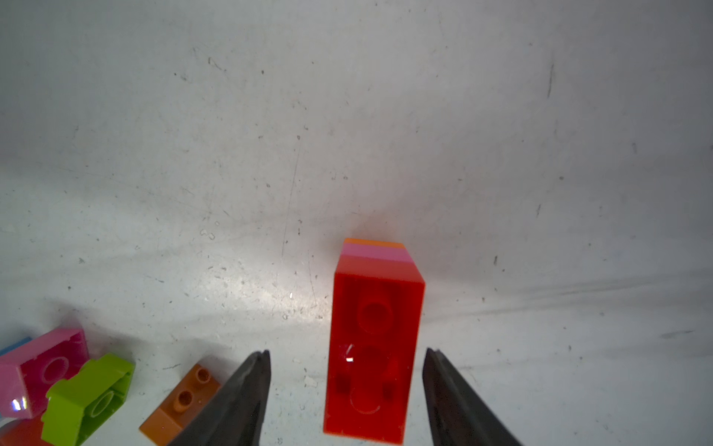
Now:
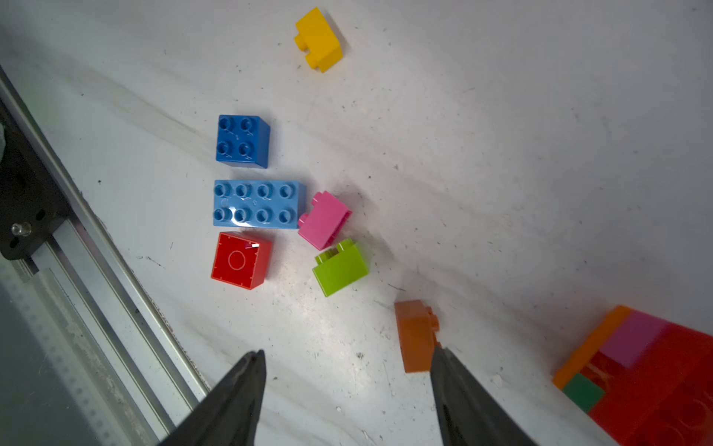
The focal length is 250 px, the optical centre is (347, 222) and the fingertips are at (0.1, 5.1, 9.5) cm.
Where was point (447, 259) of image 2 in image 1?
[189, 310]
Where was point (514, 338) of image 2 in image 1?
[296, 336]
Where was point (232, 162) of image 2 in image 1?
out of view
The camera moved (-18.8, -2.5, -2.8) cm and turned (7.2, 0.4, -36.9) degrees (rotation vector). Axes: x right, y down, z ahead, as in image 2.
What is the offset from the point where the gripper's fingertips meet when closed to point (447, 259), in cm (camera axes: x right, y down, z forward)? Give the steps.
Match in image 1: (189, 310)
Lens distortion: small
With the camera's turn undone = (189, 310) rotated by (-7.2, -0.4, 36.9) degrees = (151, 226)
Parallax in x = 151 - 447 = -296 px
Pixels from centre = 151 - 347 = -196 px
Depth = (focal length * move right - pixels from centre * move ahead) / parallax = (250 * (-18.8) - (-196) * (-2.8)) / (-296) = (-4700 - 548.8) / (-296) = -5248.8 / (-296) = 17.7 cm
Right of the camera: about 7.1 cm
Down from the camera: about 2.4 cm
Offset = (right, down, depth) - fingertips = (7.1, 2.4, 17.7) - (0.1, 5.1, 9.5) = (7.0, -2.7, 8.2) cm
Between the fingers? no
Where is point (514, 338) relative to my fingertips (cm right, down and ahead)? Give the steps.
Match in image 1: (296, 336)
Lens distortion: small
With the camera's turn undone = (296, 336) rotated by (-7.2, -0.4, 36.9) degrees = (220, 316)
Parallax in x = 220 - 514 = -294 px
Pixels from centre = 220 - 347 = -127 px
Depth = (focal length * move right - pixels from centre * move ahead) / parallax = (250 * (-18.8) - (-127) * (-2.8)) / (-294) = (-4700 - 355.6) / (-294) = -5055.6 / (-294) = 17.2 cm
Right of the camera: about 11.5 cm
Down from the camera: about 7.4 cm
Offset = (right, down, depth) - fingertips = (11.5, 7.4, 17.2) - (0.1, 5.1, 9.5) = (11.4, 2.3, 7.7) cm
Between the fingers? no
